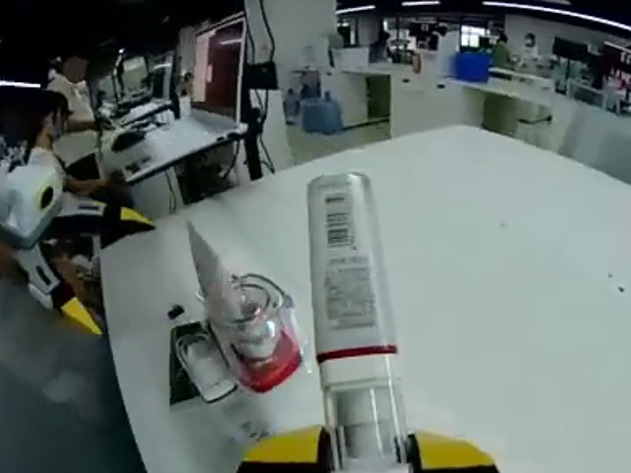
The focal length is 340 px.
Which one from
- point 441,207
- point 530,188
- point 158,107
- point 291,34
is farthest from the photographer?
point 291,34

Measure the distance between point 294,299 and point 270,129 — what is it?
2.018 metres

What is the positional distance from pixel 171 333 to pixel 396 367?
1.161ft

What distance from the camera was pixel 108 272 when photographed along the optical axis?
525mm

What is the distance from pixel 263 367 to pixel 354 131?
366.6cm

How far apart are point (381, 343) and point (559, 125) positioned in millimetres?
2370

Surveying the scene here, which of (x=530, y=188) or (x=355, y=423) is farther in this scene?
(x=530, y=188)

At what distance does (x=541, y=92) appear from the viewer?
2.219m

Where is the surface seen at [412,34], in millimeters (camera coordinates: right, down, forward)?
(1361, -3266, 4573)

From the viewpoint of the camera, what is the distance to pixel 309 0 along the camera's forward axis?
3.617 meters

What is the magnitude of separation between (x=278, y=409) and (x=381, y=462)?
0.220 meters

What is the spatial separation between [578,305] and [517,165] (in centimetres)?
51.8

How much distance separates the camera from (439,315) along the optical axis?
355 mm

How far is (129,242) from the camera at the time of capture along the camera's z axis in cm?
60.2

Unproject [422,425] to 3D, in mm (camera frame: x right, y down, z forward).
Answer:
(87, 161, 248)

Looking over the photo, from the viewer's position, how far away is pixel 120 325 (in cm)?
40.6

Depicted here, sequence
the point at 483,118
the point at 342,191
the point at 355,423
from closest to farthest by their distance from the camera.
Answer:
the point at 355,423, the point at 342,191, the point at 483,118

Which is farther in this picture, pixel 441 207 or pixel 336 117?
pixel 336 117

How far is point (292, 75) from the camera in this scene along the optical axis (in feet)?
12.815

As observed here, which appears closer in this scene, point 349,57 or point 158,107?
point 158,107

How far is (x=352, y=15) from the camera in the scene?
4506 millimetres

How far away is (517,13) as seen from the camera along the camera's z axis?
3525 mm

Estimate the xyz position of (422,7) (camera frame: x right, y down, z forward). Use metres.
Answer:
(1.492, -3.787, 4.403)
